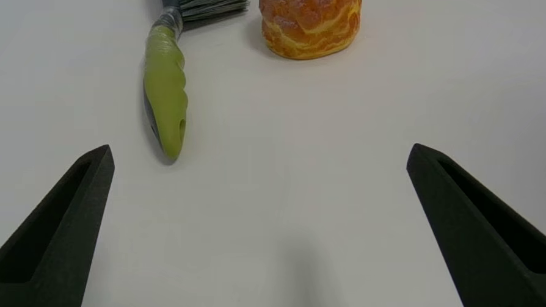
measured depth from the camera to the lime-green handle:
25.5 centimeters.
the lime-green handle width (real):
2.4 centimeters.
